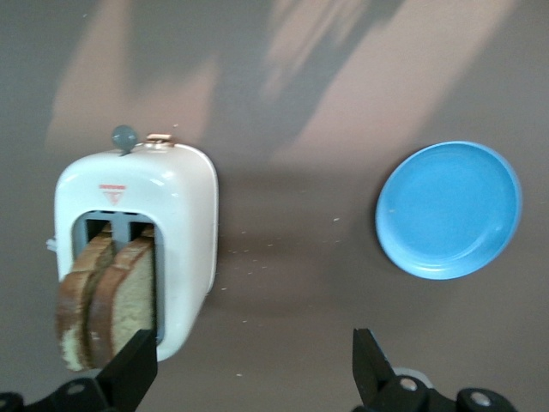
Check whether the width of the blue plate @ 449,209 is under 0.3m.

Yes.

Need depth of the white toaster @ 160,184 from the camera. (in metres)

0.306m.

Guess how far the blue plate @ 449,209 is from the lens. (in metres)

0.476m.

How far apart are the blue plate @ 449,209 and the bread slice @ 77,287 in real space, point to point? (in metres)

0.463m.

